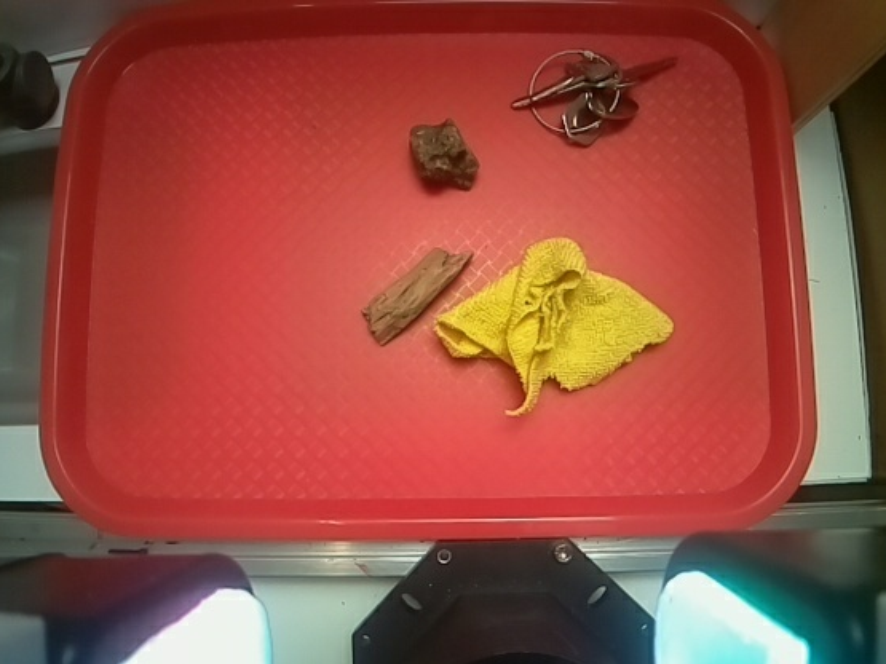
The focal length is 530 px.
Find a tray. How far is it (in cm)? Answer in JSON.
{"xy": [198, 399], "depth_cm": 28.1}
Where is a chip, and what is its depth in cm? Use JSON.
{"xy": [412, 292], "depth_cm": 27.2}
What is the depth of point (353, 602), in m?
0.283
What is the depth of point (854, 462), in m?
0.288
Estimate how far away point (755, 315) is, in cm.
28.2
